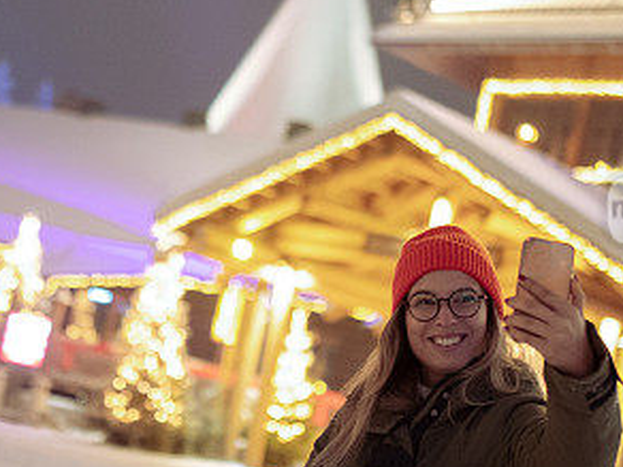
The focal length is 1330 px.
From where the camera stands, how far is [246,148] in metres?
33.1

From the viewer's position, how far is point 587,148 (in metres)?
24.1

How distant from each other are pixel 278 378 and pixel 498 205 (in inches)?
196

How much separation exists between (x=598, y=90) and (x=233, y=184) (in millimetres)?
10474

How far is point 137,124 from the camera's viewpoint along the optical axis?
114 ft

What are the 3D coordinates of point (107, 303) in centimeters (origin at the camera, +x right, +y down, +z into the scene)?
(-508, 175, 3300)

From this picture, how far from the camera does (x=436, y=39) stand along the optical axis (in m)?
25.1

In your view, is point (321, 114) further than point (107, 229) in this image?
Yes

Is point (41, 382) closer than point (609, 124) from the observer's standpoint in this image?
Yes

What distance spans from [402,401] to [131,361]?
15.3 meters

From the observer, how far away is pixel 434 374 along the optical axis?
2.72 meters

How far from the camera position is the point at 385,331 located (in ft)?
9.13

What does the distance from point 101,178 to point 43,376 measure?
39.6 feet

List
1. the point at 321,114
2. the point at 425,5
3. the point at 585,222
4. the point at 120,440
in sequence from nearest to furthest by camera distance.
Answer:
the point at 585,222 → the point at 120,440 → the point at 425,5 → the point at 321,114

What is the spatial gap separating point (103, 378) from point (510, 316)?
2200 cm

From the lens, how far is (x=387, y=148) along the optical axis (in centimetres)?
1513

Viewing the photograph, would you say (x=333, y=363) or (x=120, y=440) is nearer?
(x=120, y=440)

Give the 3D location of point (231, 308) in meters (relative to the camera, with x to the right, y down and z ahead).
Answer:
(-1.31, 1.21, 21.66)

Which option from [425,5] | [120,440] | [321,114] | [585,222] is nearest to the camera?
[585,222]

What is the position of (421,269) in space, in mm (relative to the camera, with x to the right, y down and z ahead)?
(222, 73, 2740)

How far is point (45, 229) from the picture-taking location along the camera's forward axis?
2766cm

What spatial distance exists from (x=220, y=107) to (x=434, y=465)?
37087 millimetres

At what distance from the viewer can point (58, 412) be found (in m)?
20.1
